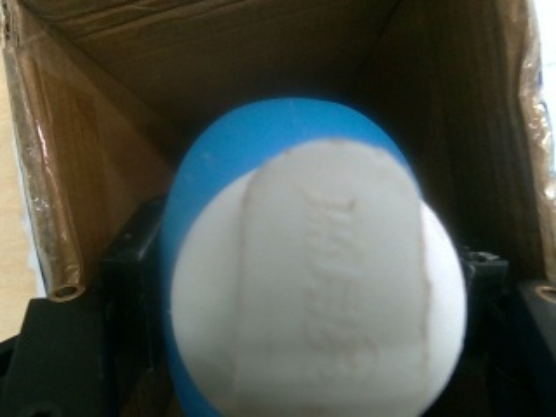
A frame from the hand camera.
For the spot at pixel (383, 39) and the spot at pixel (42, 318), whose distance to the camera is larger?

spot at pixel (383, 39)

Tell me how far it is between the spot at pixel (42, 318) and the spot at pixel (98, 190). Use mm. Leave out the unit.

32

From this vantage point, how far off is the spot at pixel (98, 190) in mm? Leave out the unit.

83

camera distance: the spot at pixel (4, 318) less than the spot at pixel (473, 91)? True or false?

false

